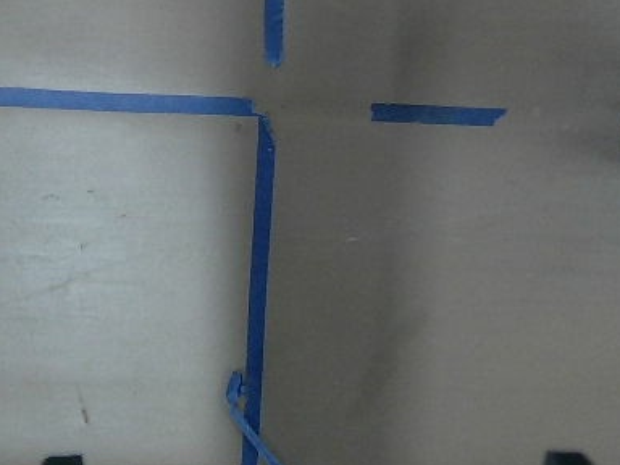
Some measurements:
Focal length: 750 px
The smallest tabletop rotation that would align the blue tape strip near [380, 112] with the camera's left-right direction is 2 degrees.
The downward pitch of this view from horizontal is 69 degrees.
